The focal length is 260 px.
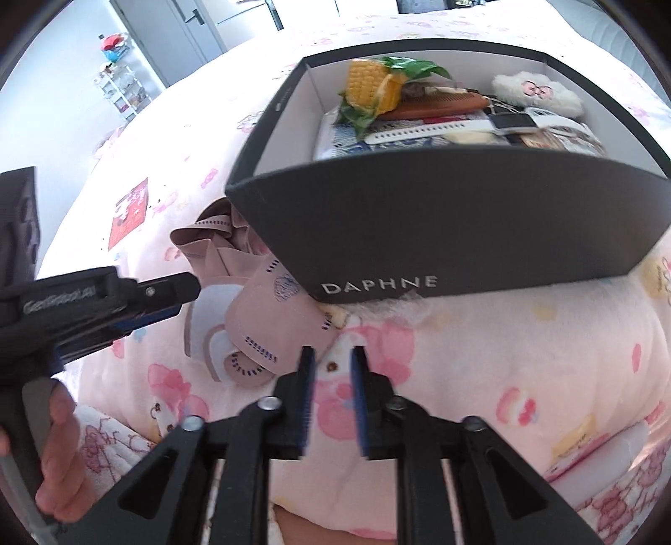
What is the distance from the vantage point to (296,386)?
0.292ft

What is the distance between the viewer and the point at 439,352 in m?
0.13

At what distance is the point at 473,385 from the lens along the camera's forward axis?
11.5 centimetres

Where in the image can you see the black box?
(440,222)

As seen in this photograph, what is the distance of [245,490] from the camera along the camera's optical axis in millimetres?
43

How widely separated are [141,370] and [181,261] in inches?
4.28

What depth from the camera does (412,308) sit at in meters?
0.15

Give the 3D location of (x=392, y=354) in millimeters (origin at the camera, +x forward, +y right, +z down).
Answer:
(139, 34, 38)

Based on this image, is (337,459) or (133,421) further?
(133,421)

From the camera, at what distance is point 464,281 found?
0.13 meters

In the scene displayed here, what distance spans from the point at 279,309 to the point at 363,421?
0.09 m

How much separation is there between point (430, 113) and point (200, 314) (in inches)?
9.97

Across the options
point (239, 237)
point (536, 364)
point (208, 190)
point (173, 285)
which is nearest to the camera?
point (536, 364)

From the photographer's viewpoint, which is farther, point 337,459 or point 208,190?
point 208,190

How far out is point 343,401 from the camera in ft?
0.44

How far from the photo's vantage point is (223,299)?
0.15m

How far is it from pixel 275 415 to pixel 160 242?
256 mm

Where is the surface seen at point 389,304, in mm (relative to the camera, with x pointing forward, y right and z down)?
(153, 35, 10)
